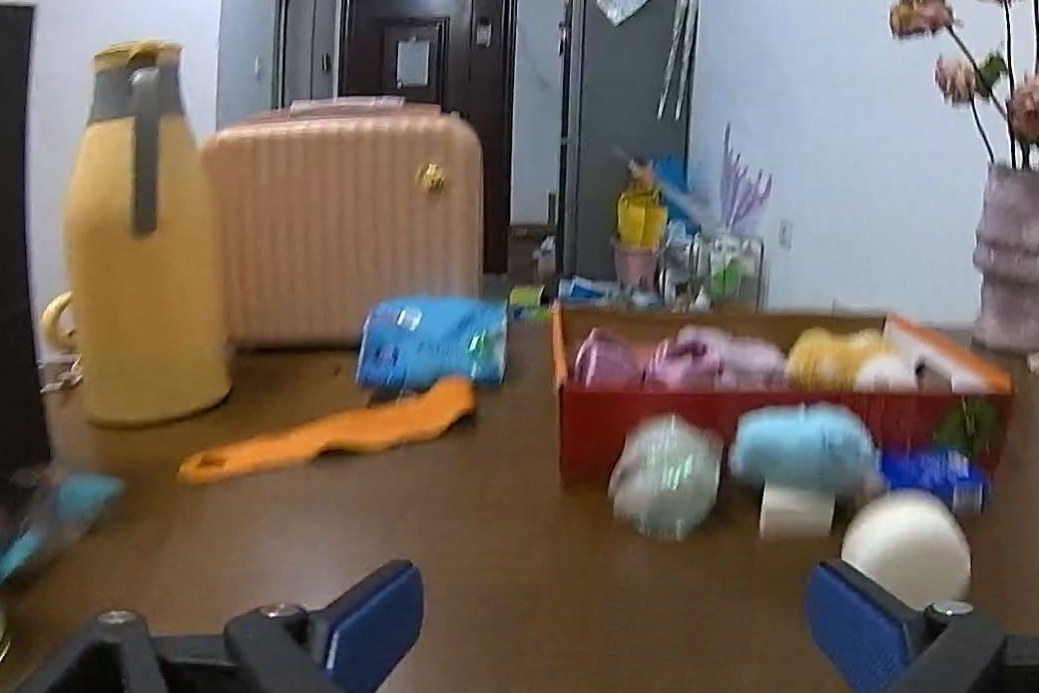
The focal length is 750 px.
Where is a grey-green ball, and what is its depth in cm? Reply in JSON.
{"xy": [668, 486], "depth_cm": 41.2}
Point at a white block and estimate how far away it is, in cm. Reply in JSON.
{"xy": [797, 511], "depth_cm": 42.4}
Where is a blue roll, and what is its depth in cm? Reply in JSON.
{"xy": [937, 476], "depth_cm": 44.4}
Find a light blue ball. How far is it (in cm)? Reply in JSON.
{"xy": [807, 446], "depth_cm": 41.1}
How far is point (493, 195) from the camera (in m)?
4.84
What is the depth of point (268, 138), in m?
0.64
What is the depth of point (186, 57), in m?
2.32
